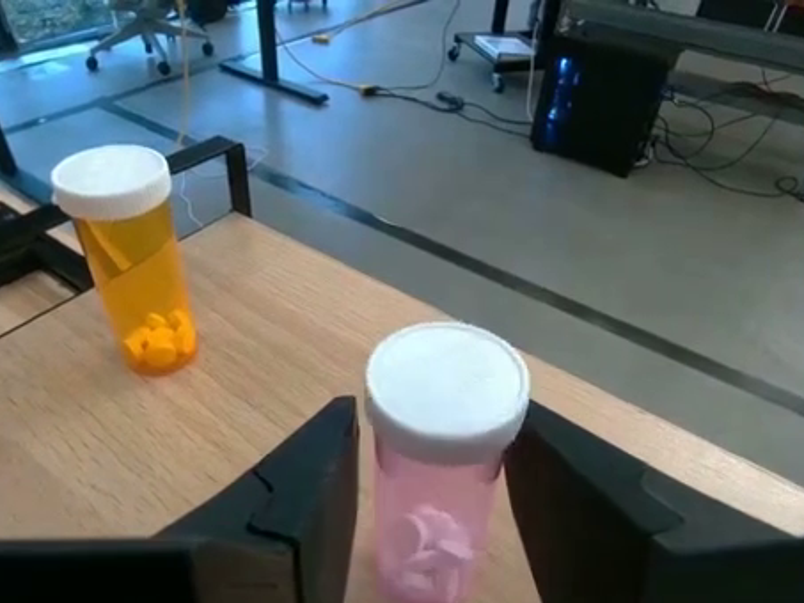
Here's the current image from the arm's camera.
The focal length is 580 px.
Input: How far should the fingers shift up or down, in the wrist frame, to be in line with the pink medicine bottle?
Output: 1.6 cm up
